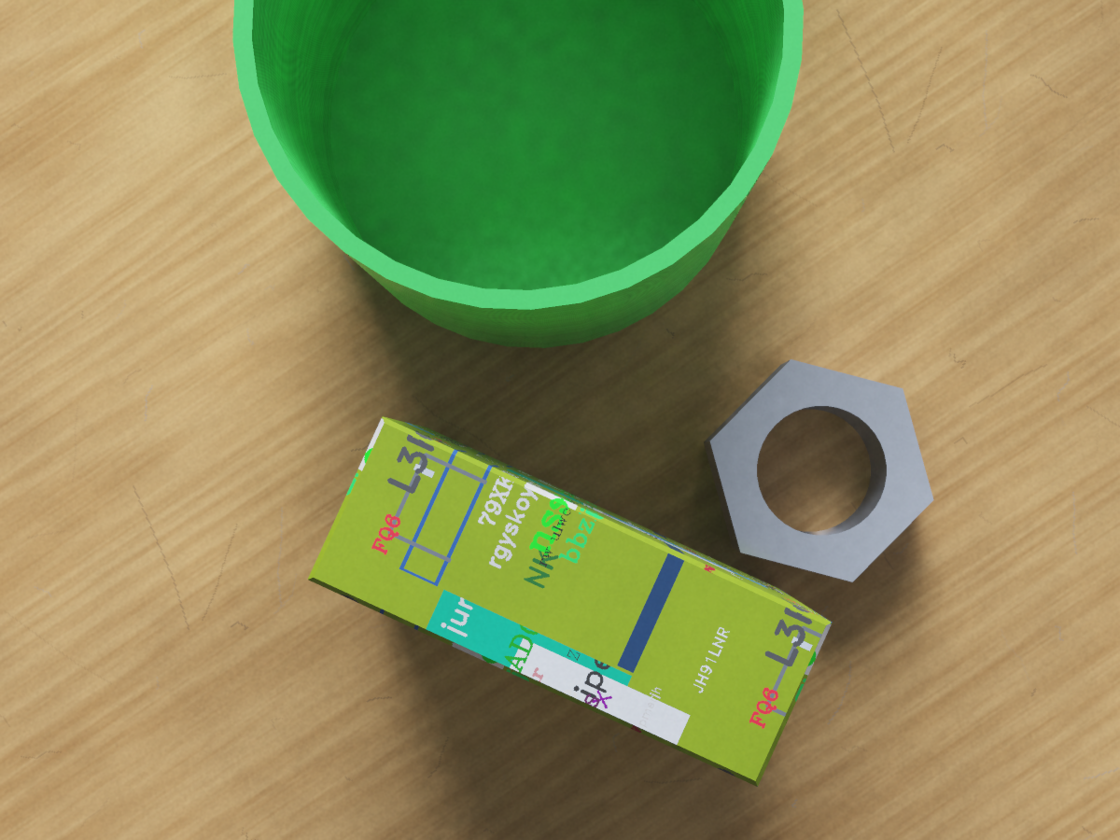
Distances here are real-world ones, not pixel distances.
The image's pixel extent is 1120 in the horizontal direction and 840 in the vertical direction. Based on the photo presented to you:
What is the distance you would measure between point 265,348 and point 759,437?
0.103 m

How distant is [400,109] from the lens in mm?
382

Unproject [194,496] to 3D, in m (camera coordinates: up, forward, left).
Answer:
(-0.016, 0.384, 0.075)

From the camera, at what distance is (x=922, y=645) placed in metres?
0.381

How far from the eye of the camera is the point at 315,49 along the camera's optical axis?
352mm

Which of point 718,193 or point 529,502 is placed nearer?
point 529,502

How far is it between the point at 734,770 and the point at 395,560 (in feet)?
0.206

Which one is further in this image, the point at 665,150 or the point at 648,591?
the point at 665,150

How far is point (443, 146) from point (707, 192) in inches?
2.13

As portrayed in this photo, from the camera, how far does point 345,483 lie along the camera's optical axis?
0.384 metres

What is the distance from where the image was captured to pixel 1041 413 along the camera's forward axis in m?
0.382

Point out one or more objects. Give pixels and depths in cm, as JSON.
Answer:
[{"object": "nut", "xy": [882, 441], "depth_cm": 36.2}]

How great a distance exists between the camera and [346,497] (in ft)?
0.980

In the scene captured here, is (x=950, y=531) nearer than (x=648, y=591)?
No

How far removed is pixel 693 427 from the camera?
383 mm

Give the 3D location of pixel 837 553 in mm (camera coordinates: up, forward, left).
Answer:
(-26, 362, -53)

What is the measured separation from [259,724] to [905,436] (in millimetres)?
142

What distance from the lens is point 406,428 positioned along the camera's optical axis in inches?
11.77
